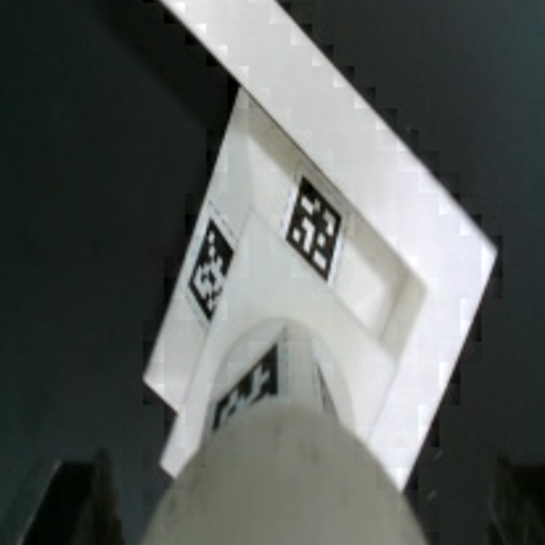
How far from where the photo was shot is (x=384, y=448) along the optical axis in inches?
6.94

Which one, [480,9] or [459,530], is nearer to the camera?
[480,9]

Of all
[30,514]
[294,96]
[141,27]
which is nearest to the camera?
[30,514]

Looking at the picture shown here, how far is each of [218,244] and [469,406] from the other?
13.2cm

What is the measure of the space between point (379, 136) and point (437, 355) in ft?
0.187

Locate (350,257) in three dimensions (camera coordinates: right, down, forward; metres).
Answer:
(0.034, -0.004, 0.182)

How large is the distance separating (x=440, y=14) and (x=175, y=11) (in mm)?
114

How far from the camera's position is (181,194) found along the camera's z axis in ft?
0.625

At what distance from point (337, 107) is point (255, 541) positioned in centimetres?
11.5

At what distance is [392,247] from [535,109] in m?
0.084

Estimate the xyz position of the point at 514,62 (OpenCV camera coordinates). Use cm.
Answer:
(10.8, -5.3, 18.8)

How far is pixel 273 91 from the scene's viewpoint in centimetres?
15.6

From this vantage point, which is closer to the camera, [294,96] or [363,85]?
[294,96]

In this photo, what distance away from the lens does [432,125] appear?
190mm

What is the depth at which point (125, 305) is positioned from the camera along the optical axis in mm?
196

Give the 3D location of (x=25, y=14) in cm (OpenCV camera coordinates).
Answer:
(-10.6, -6.2, 17.9)

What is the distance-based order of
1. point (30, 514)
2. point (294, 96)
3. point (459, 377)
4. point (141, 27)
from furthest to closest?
point (459, 377) → point (141, 27) → point (294, 96) → point (30, 514)

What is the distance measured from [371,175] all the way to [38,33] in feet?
0.475

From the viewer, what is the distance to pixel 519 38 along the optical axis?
18.6 centimetres

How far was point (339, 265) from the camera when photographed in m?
0.181

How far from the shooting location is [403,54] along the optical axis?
186mm

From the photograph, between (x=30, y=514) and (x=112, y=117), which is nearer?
(x=30, y=514)

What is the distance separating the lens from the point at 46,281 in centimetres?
19.4
